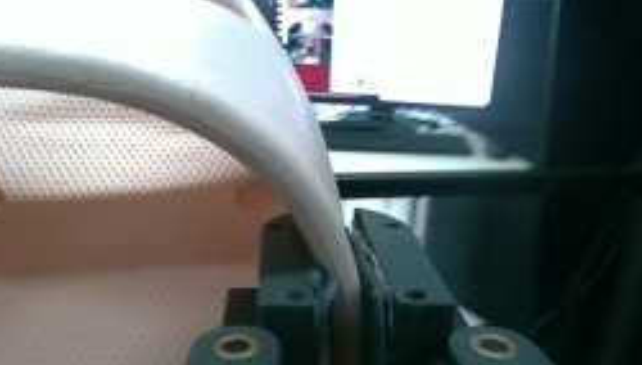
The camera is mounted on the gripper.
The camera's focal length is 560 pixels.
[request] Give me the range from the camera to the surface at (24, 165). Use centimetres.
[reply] It's 17.4 cm away.
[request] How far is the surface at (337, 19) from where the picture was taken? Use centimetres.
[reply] I'd say 158.1 cm.
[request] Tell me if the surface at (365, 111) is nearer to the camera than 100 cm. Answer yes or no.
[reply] No.
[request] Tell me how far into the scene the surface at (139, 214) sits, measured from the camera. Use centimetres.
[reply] It's about 18.1 cm away.
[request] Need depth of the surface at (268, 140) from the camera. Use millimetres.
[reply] Maybe 82 mm.
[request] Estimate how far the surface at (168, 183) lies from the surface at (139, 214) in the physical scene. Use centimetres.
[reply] Roughly 1.4 cm in a straight line.
